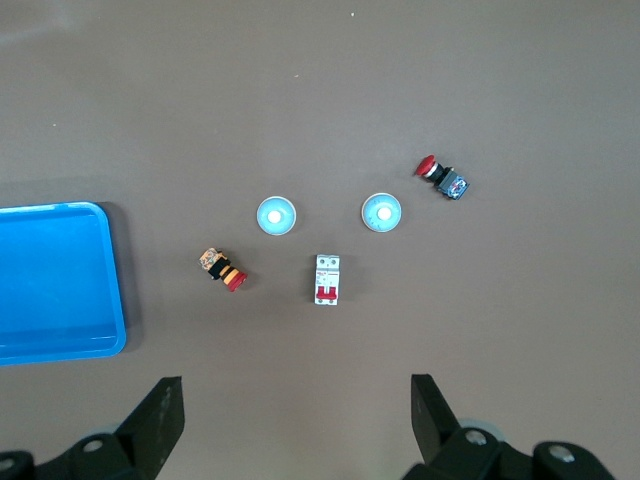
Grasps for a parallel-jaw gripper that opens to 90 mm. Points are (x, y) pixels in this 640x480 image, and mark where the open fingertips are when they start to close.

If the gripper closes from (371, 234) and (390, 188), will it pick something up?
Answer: Yes

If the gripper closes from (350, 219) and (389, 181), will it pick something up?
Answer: No

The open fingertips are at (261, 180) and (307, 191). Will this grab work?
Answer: No

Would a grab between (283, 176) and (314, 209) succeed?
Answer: No

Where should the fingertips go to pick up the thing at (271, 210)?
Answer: [[265, 192], [288, 237]]

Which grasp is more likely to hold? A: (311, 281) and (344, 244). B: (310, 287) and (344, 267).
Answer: B

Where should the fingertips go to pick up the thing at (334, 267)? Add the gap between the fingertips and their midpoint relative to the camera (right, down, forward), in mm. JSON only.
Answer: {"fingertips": [[309, 277], [343, 279]], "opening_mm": 55, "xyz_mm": [7, 59, 622]}

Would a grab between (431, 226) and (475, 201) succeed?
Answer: No

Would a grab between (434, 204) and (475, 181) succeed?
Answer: Yes

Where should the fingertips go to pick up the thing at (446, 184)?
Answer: [[429, 192], [451, 164]]

